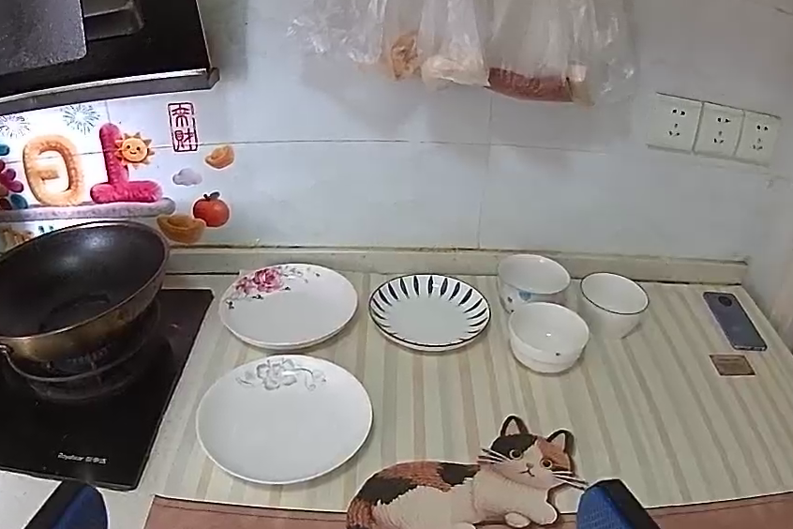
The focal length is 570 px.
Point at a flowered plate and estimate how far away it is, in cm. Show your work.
Pixel: (289, 305)
Edges: (218, 307), (357, 307)
Apparent size = 357 - 218 = 139 px
Real size ≈ 21.3 cm
Depth = focal length · real size / apparent size = 570 · 21.3 / 139 = 87.3 cm
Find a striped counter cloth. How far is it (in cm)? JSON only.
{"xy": [662, 409], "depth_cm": 67.2}
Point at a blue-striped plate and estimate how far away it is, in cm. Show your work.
Pixel: (428, 312)
Edges: (369, 313), (490, 313)
Apparent size = 490 - 369 = 121 px
Real size ≈ 18.4 cm
Depth = focal length · real size / apparent size = 570 · 18.4 / 121 = 86.7 cm
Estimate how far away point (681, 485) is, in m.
0.568
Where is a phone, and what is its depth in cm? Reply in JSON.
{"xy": [733, 320], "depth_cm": 80.8}
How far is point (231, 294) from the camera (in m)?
0.894
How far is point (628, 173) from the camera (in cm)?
81.1
